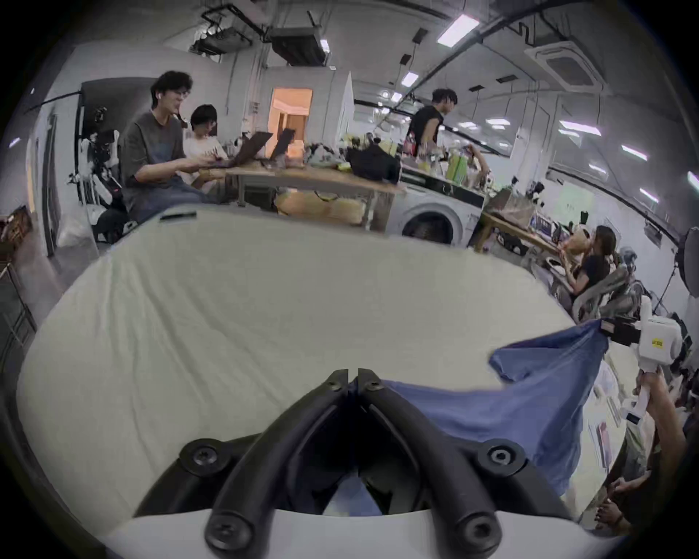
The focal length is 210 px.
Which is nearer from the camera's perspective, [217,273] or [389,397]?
[389,397]

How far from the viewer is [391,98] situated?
5.51m

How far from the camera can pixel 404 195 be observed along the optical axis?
1.06m

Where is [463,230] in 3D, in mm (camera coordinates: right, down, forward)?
(726, -318, 1178)

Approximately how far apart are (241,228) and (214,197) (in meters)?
0.89

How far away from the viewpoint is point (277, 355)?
313 millimetres

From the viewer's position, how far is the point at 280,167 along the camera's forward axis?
2.794ft

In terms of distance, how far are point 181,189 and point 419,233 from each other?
145.1 cm

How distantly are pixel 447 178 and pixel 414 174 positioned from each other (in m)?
0.21

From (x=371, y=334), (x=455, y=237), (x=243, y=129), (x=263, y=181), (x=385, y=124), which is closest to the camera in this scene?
(x=371, y=334)

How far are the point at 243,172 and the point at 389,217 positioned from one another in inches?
31.60

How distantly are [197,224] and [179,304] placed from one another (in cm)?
42.7

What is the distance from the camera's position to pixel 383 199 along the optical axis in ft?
3.75

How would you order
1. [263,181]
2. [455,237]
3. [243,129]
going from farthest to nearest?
[243,129] > [455,237] > [263,181]

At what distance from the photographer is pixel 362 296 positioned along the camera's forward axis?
0.48 m

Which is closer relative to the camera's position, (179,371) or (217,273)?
(179,371)

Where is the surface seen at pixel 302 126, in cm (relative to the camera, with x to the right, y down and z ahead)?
(-135.2, -439.3, 477.3)

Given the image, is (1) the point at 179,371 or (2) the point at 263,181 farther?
(2) the point at 263,181

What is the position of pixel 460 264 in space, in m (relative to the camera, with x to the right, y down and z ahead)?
(0.459, -0.067, 0.780)

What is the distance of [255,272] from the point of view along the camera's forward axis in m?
0.47

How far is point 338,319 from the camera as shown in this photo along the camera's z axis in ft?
1.34

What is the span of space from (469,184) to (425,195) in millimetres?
409

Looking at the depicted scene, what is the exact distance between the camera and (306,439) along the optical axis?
0.06m
